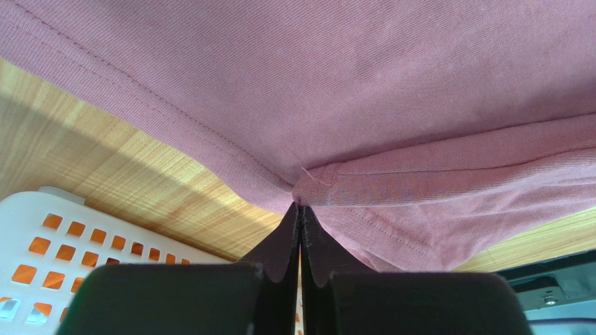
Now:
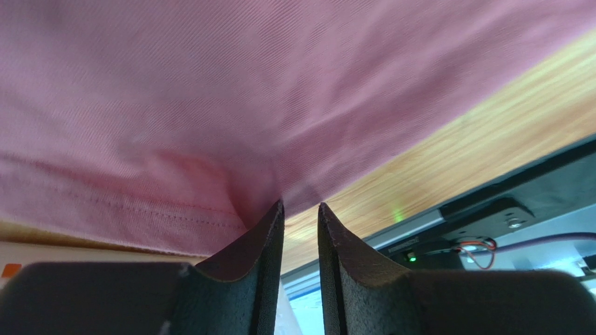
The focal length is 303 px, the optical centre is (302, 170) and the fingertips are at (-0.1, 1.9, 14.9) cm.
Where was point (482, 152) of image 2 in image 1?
[550, 237]
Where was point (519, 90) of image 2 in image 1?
out of view
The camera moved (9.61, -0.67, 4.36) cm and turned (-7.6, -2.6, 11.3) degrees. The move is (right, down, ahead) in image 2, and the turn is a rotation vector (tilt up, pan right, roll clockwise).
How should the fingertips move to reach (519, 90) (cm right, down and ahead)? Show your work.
In image 1: out of view, so can't triangulate
Depth ≈ 13.1 cm
Right of the camera = (x - centre x) · depth / focal length = (519 - 302) · 13.1 / 303 = 9.4 cm
Down from the camera = (y - centre y) · depth / focal length = (90 - 170) · 13.1 / 303 = -3.5 cm
Offset = (right, down, depth) - fingertips = (9.4, -3.5, 13.1) - (-0.1, 1.9, 14.9) = (9.5, -5.4, -1.8) cm
Between the fingers? no
